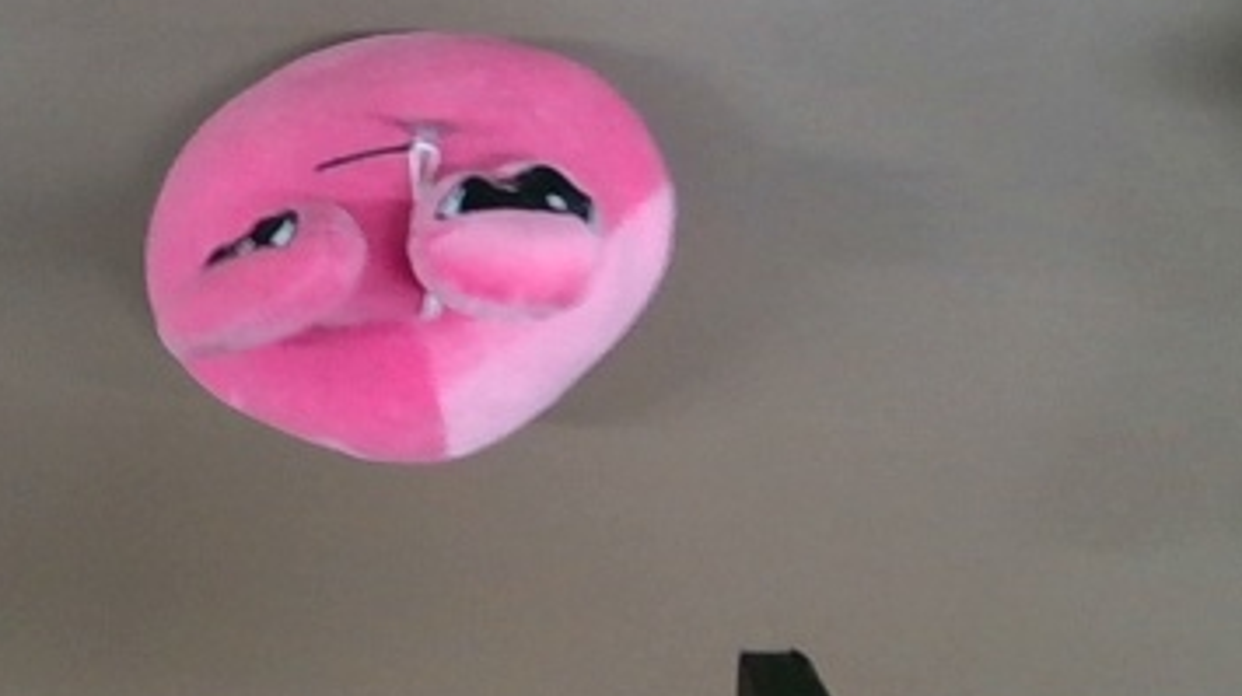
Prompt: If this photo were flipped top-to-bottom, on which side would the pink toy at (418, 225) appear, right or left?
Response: left

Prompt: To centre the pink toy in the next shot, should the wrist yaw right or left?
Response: left

